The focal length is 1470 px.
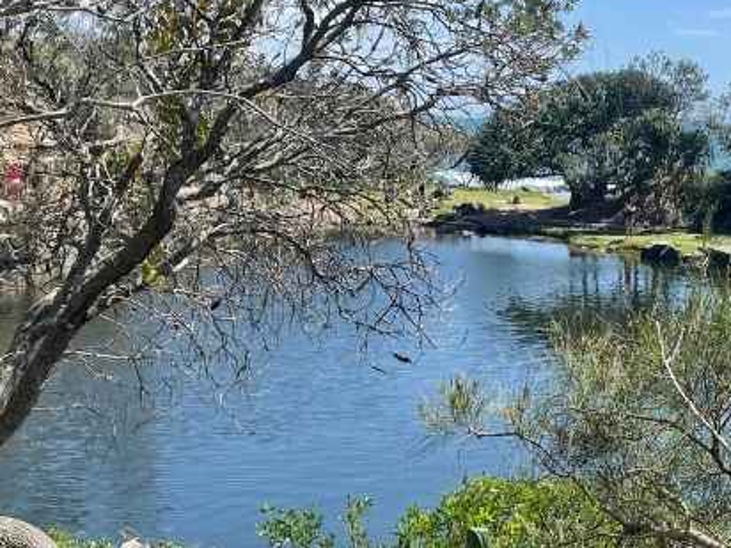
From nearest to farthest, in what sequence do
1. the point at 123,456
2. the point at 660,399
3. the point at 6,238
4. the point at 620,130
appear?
the point at 660,399 → the point at 6,238 → the point at 123,456 → the point at 620,130

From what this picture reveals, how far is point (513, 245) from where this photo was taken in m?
44.0

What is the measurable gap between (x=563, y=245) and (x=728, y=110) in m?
13.4

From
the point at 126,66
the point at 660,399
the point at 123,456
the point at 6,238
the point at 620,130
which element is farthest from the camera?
the point at 620,130

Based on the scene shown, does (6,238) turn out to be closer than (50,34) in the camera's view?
No

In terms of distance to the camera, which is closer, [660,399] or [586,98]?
[660,399]

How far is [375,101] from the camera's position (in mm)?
6146

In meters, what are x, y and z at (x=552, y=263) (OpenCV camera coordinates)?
(4.69, -0.27, 36.67)

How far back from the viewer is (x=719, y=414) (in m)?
4.40

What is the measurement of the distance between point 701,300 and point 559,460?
73cm

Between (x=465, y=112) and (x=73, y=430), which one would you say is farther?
(x=73, y=430)

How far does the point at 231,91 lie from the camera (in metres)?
5.52

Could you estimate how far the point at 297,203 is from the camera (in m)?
7.05

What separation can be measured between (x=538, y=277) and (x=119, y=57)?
86.9 feet

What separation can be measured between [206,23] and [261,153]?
0.64 m

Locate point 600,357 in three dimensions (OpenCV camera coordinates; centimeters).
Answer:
(85, 30, 528)

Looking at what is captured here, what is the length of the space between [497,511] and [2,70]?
303 centimetres

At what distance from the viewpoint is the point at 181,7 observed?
20.0ft

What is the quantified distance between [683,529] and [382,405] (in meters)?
14.1

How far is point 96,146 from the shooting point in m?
5.60

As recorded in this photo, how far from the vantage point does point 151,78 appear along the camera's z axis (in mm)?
5538

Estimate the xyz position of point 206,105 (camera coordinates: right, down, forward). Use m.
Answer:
(-0.67, -0.72, 6.38)

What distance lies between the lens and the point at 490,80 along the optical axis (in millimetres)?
5963
